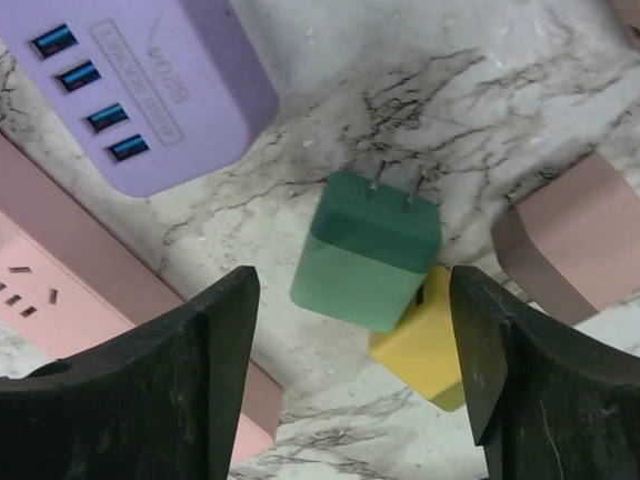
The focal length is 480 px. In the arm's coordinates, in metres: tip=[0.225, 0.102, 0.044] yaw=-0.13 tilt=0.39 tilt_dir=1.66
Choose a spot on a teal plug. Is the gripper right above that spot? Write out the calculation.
Teal plug: pixel (372, 240)
Spot straight below the gripper: (358, 264)
Offset right in the image: about 0.005 m
Offset up in the image: about 0.009 m
Image right, in the arm's axes = (cos(yaw), sin(yaw)) = (cos(-0.13), sin(-0.13)) = (0.992, -0.130)
Image up, in the arm's axes = (-sin(yaw), cos(yaw)) = (0.130, 0.992)
Move = offset right * image right + offset up * image up = 0.005 * (0.992, -0.130) + 0.009 * (0.130, 0.992) = (0.006, 0.008) m
Goal = tip + move = (0.225, 0.102) + (0.006, 0.008) = (0.231, 0.110) m
Distance to move = sqrt(0.006^2 + 0.008^2) = 0.010 m
Lined up (within 0.02 m)? 0.010 < 0.02, so yes
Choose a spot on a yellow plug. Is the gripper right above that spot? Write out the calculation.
Yellow plug: pixel (415, 351)
Spot straight below the gripper: (358, 264)
Offset right in the image: about 0.019 m
Offset up in the image: about -0.040 m
Image right, in the arm's axes = (cos(yaw), sin(yaw)) = (cos(-0.13), sin(-0.13)) = (0.992, -0.130)
Image up, in the arm's axes = (-sin(yaw), cos(yaw)) = (0.130, 0.992)
Move = offset right * image right + offset up * image up = 0.019 * (0.992, -0.130) + (-0.040) * (0.130, 0.992) = (0.014, -0.042) m
Goal = tip + move = (0.225, 0.102) + (0.014, -0.042) = (0.239, 0.060) m
Distance to move = sqrt(0.014^2 + (-0.042)^2) = 0.044 m
Lined up (within 0.02 m)? 0.044 >= 0.02, so no
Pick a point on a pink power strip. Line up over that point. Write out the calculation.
Pink power strip: pixel (46, 269)
Spot straight below the gripper: (358, 264)
Offset right in the image: about -0.106 m
Offset up in the image: about -0.005 m
Image right, in the arm's axes = (cos(yaw), sin(yaw)) = (cos(-0.13), sin(-0.13)) = (0.992, -0.130)
Image up, in the arm's axes = (-sin(yaw), cos(yaw)) = (0.130, 0.992)
Move = offset right * image right + offset up * image up = -0.106 * (0.992, -0.130) + (-0.005) * (0.130, 0.992) = (-0.106, 0.009) m
Goal = tip + move = (0.225, 0.102) + (-0.106, 0.009) = (0.119, 0.111) m
Distance to move = sqrt((-0.106)^2 + 0.009^2) = 0.106 m
Lined up already (within 0.02 m)? 0.106 >= 0.02, so no
